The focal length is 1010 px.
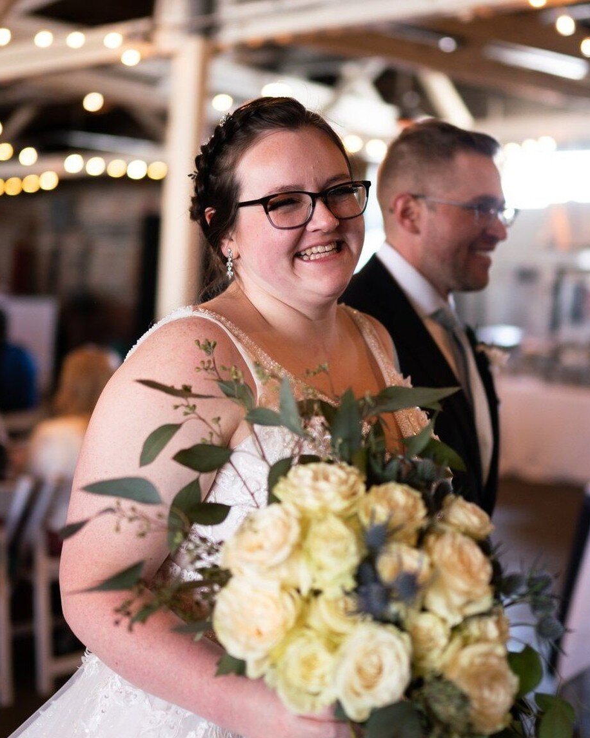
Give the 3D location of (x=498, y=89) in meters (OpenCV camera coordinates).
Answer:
(2.45, -3.37, 12.10)

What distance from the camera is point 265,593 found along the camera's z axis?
3.29ft

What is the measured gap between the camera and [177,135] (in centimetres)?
662

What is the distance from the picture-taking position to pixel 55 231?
18128 millimetres

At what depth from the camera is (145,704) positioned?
1.51 metres

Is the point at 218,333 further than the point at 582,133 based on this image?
No

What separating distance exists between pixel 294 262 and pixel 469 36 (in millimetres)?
6190

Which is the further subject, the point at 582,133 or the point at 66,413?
the point at 582,133

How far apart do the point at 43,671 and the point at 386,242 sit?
267cm

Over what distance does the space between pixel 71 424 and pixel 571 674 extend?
2.38 m

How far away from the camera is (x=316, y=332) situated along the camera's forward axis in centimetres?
168

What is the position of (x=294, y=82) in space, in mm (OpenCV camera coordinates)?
(-7, -3110, 10923)

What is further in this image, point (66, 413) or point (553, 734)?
point (66, 413)

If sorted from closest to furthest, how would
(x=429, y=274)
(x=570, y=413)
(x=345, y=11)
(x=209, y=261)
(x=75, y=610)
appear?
1. (x=75, y=610)
2. (x=209, y=261)
3. (x=429, y=274)
4. (x=345, y=11)
5. (x=570, y=413)

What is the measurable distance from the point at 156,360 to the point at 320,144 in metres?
0.43

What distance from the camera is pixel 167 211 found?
6.82 meters

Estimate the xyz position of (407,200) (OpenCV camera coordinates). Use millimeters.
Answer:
(283, -424, 2547)

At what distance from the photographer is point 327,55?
11.0 metres

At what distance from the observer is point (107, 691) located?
1.55m

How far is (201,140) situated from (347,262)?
5395 mm

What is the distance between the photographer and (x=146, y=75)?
1088 centimetres

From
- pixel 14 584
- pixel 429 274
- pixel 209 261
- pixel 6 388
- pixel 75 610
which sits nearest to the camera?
pixel 75 610

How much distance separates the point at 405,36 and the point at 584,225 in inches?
202
